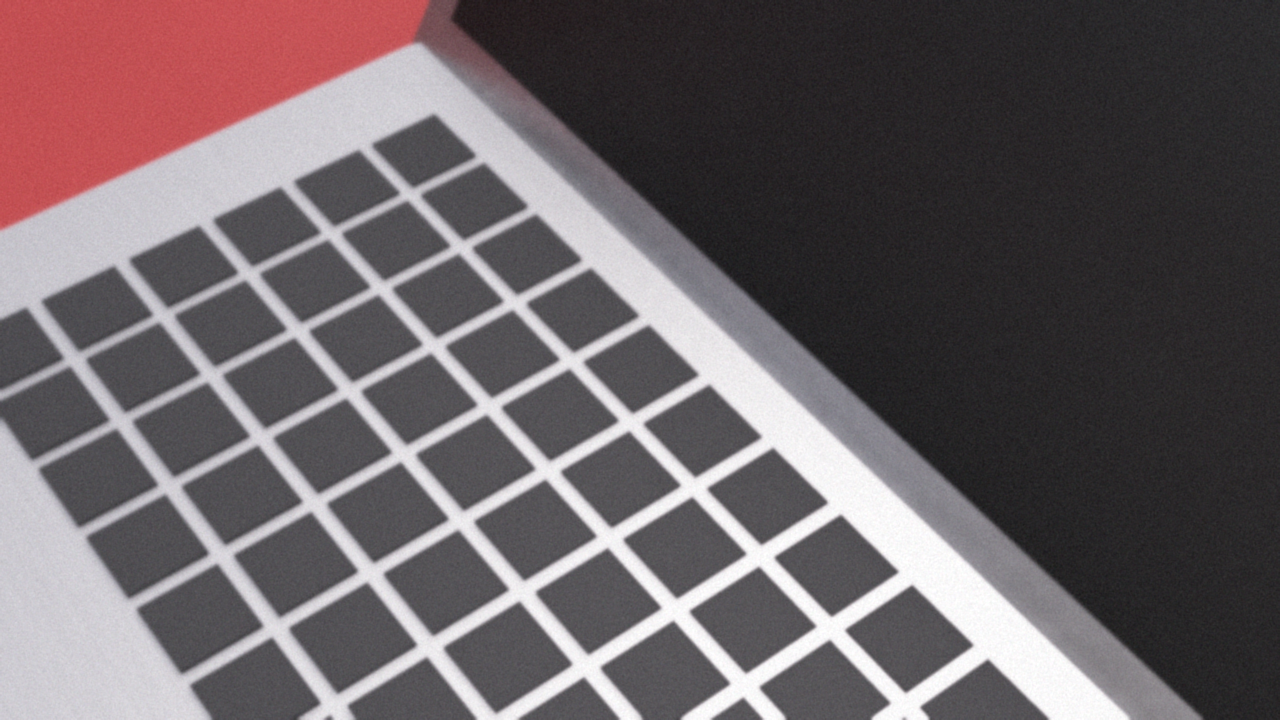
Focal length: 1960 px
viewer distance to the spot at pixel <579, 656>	33.3 cm
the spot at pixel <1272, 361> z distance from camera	30.5 cm
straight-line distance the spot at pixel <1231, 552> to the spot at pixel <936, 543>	5.6 cm
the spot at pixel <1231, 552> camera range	31.1 cm
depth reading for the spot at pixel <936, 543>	34.9 cm
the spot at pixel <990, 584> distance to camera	34.3 cm
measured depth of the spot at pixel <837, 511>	35.4 cm
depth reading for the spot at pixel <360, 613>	33.7 cm
